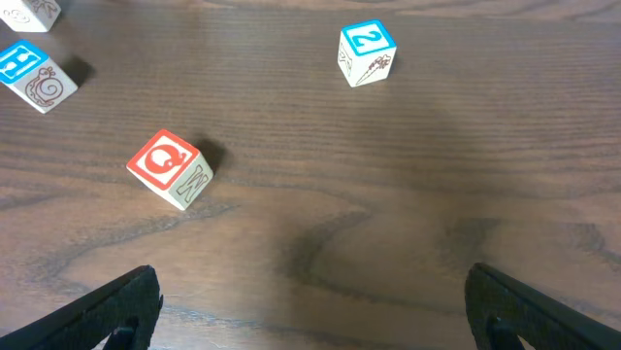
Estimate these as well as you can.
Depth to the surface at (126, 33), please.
25.7 cm
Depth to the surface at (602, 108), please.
22.3 cm
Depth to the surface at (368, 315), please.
16.6 cm
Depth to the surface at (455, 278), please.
17.4 cm
